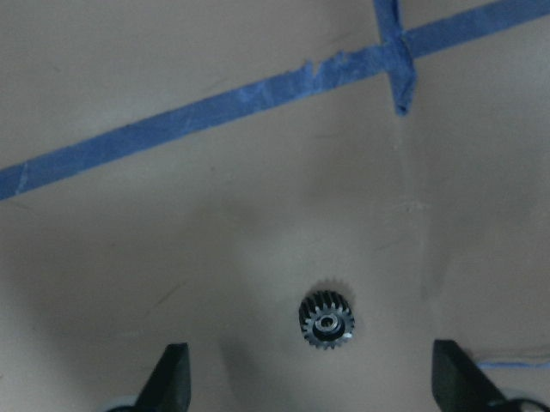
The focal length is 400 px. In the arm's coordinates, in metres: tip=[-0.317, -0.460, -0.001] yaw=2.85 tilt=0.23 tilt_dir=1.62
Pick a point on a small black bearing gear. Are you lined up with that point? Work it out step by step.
Small black bearing gear: pixel (327, 322)
Where the gripper would land: (306, 343)
Gap right in the picture ≈ 0.009 m
Gap up in the picture ≈ 0.009 m
Picture right, in the arm's axes = (cos(yaw), sin(yaw)) = (cos(2.85), sin(2.85)) = (-0.958, 0.287)
Picture up, in the arm's axes = (-sin(yaw), cos(yaw)) = (-0.287, -0.958)
Move = gap right × picture right + gap up × picture up = 0.009 × (-0.958, 0.287) + 0.009 × (-0.287, -0.958) = (-0.011, -0.006) m
Goal = tip + move = (-0.317, -0.460) + (-0.011, -0.006) = (-0.328, -0.466) m
Length of the move = √((-0.011)² + (-0.006)²) = 0.013 m
Lined up (within 0.02 m)? 0.013 < 0.02, so yes
